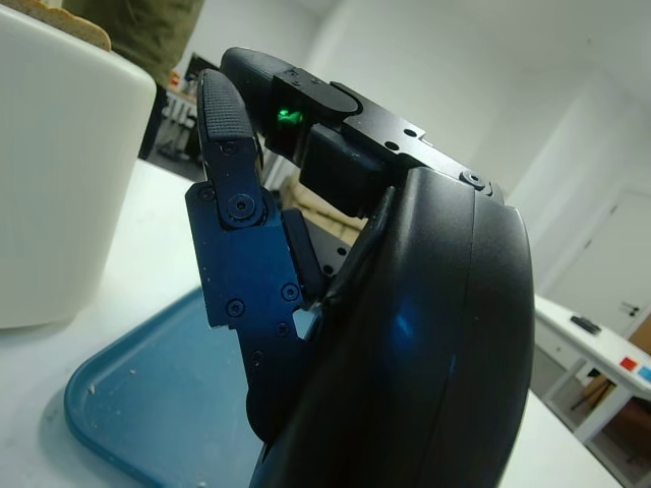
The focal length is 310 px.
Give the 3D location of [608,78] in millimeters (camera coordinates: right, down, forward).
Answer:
(2753, -1522, 2790)

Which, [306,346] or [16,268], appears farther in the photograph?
[16,268]

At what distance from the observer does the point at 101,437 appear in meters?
0.138

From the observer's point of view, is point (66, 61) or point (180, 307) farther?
point (180, 307)

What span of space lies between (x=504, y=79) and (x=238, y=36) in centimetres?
280.1

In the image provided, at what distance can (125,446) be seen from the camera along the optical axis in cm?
14.0

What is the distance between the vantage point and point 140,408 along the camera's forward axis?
0.160 meters

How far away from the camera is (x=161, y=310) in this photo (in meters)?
0.220

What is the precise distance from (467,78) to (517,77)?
1.850 feet

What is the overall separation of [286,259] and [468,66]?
13.018ft

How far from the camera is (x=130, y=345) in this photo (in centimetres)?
18.8

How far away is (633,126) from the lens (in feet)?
9.751

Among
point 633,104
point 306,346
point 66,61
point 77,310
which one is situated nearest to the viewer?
point 306,346

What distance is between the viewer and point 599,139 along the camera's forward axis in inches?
119.03

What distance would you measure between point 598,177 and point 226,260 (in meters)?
4.347

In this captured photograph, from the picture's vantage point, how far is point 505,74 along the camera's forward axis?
3.270m

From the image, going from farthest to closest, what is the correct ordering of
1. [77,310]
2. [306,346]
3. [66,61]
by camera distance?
[77,310], [66,61], [306,346]

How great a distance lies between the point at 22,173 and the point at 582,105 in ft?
13.126

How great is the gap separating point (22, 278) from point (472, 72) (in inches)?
157.29

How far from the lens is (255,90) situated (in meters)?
0.098

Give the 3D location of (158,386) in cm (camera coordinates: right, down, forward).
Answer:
(-9.1, 8.4, 17.5)

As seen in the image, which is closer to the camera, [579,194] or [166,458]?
[166,458]

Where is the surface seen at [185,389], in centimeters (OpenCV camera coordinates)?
(-7.8, 9.0, 18.3)
